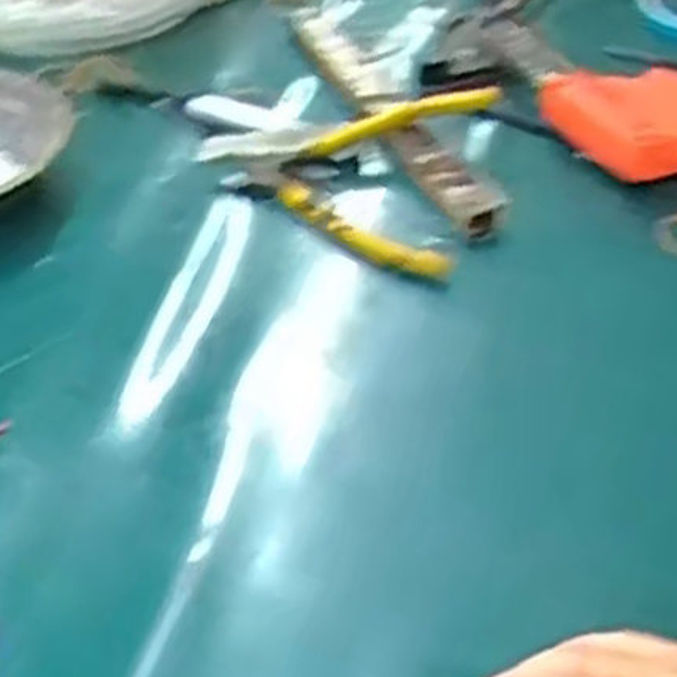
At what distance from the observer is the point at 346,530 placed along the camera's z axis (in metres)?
0.495

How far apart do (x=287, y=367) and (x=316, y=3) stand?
0.990 ft

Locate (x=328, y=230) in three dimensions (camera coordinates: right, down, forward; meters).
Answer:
(-0.005, -0.057, 0.624)

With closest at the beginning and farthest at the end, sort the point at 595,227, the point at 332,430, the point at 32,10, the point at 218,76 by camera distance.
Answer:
the point at 332,430 < the point at 595,227 < the point at 32,10 < the point at 218,76

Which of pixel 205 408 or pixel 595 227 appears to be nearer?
pixel 205 408

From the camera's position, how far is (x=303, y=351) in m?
0.564

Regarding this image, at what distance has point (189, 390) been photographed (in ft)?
1.781

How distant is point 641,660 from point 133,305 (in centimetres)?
29.8

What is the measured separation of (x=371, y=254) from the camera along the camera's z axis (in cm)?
61.1

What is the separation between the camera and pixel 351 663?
1.476ft

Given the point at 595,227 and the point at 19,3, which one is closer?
the point at 595,227

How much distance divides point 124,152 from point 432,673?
0.350 metres

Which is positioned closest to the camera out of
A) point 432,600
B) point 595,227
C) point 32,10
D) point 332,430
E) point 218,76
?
point 432,600

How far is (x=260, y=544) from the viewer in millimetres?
487

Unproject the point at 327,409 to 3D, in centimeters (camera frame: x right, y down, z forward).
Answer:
(-0.5, 3.3, 54.0)

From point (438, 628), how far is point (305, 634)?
55 mm

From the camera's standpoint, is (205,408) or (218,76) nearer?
(205,408)

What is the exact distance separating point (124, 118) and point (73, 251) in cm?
11.2

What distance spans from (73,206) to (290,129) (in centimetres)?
12.9

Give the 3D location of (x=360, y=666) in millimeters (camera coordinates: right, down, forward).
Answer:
(8, 124, 450)

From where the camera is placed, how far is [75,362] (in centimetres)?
56.6

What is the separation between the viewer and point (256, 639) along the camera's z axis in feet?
1.474

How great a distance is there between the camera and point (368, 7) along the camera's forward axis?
764mm
